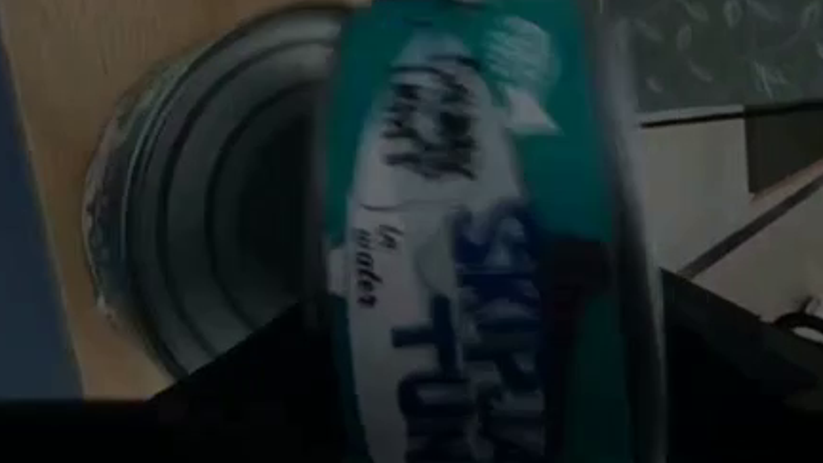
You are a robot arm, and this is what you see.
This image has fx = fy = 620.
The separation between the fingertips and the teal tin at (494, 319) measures 40mm.
